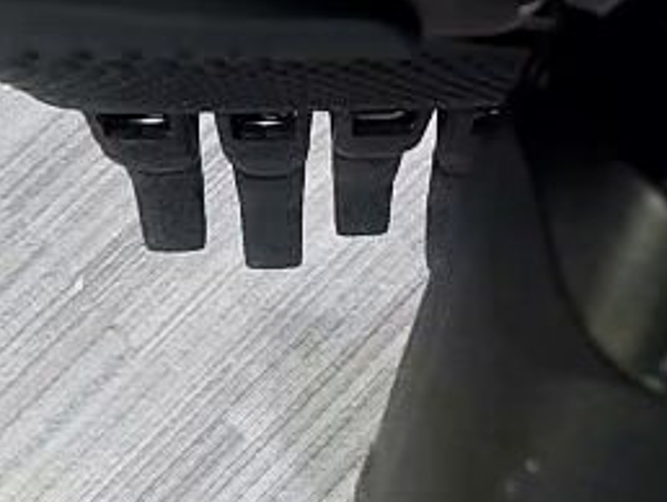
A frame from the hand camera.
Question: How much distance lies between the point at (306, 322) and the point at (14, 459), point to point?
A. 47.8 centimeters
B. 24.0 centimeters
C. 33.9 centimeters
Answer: B

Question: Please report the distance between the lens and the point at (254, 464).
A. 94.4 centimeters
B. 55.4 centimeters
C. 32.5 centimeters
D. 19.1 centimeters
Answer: B

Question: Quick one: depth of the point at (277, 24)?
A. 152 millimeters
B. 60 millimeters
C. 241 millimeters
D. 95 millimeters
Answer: B

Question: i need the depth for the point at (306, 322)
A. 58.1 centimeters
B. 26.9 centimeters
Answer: A

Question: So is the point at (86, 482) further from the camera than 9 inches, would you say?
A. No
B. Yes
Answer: B

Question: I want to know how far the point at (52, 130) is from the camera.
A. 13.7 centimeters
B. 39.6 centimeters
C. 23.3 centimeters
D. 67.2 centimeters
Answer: D

